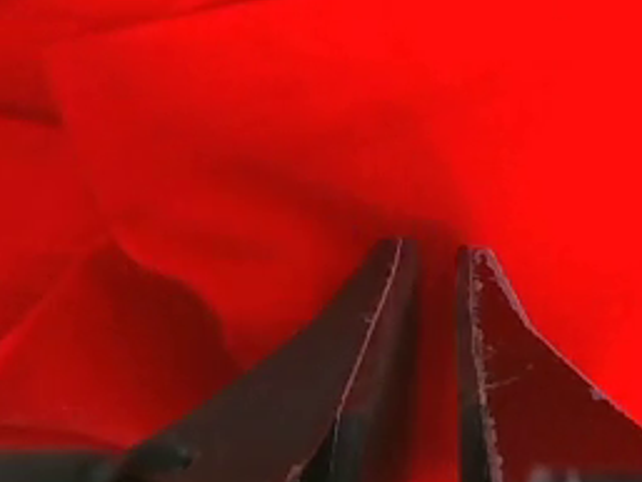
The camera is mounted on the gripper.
Q1. Is the spot at pixel 286,56 nearer to the camera than the spot at pixel 296,383, or the other way round?
A1. the spot at pixel 296,383

Q2. Let me know the depth of the spot at pixel 271,226.
A2. about 0.150 meters

Q3. Find the distance between the spot at pixel 81,415 and the camera.
A3. about 0.153 meters

Q4. how far the spot at pixel 271,226 from the spot at pixel 81,415
A4. about 0.038 meters

